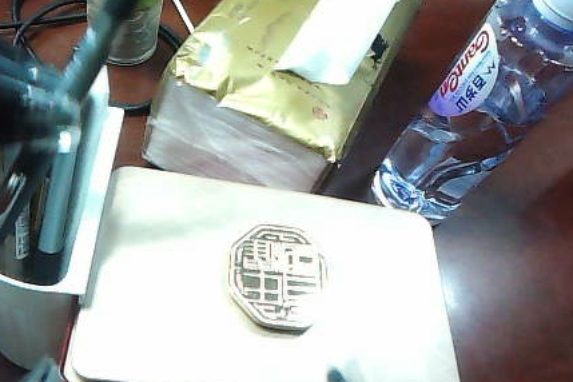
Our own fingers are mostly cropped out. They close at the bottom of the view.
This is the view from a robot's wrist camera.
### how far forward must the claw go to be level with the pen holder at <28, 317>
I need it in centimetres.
10.3 centimetres

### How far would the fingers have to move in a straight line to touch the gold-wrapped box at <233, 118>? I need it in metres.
0.226 metres

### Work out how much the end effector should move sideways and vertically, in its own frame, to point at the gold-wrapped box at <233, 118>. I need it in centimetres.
0.2 centimetres left, then 7.3 centimetres down

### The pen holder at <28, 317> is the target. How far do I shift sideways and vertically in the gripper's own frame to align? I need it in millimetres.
78 millimetres left, then 100 millimetres down

